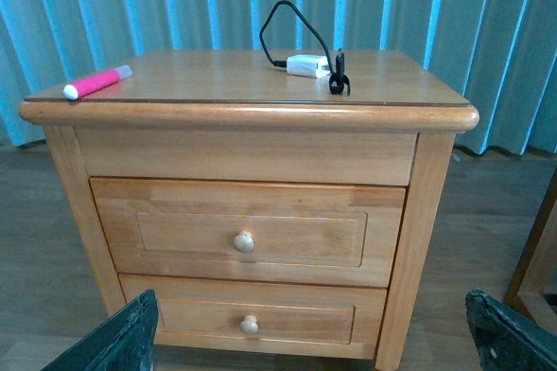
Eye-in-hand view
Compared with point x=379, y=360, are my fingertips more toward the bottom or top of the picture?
The fingertips are nearer the top of the picture than point x=379, y=360.
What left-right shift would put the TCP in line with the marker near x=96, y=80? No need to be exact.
Estimate: 21 cm to the left.
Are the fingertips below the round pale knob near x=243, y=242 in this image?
Yes.
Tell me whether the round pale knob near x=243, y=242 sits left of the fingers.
Yes.
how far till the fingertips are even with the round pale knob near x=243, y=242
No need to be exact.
It's 30 cm.
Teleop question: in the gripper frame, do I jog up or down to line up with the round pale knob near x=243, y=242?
Shift down.
